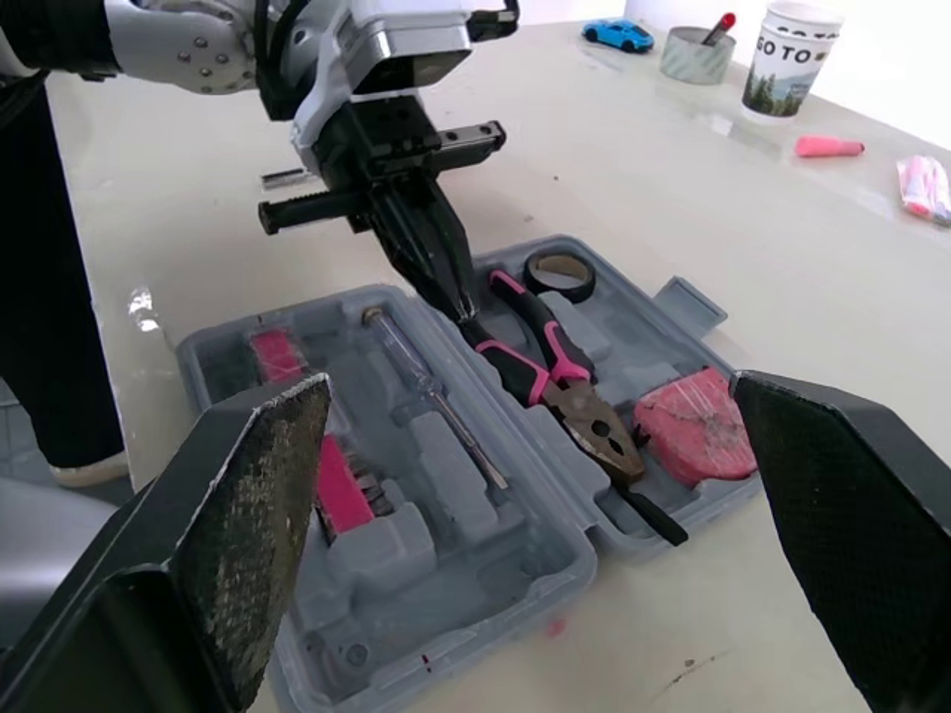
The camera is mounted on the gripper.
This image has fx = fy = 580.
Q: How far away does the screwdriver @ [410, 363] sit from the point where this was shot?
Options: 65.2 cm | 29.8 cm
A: 29.8 cm
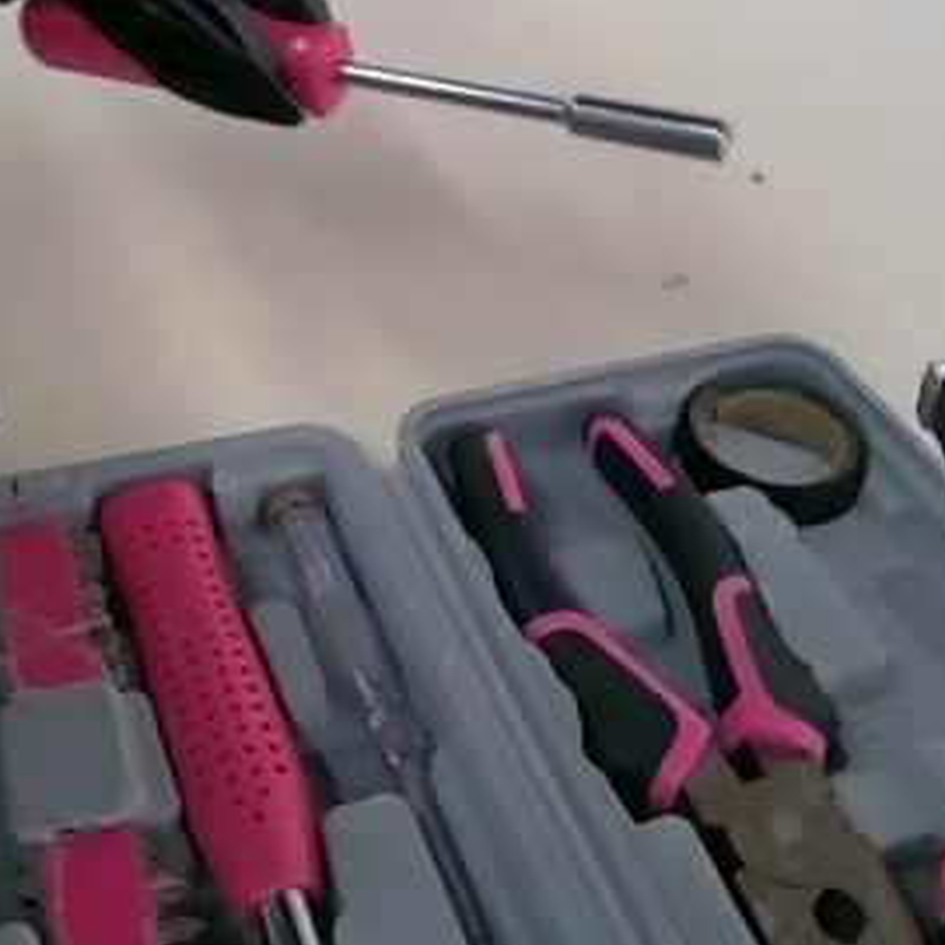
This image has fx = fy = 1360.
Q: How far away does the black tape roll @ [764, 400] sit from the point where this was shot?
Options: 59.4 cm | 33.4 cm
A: 33.4 cm
